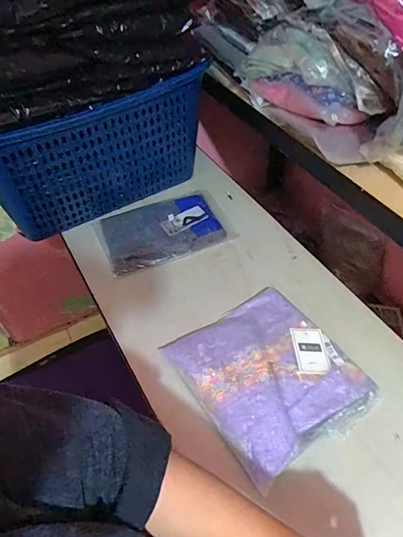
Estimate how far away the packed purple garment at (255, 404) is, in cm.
70.9
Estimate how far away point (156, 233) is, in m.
0.94
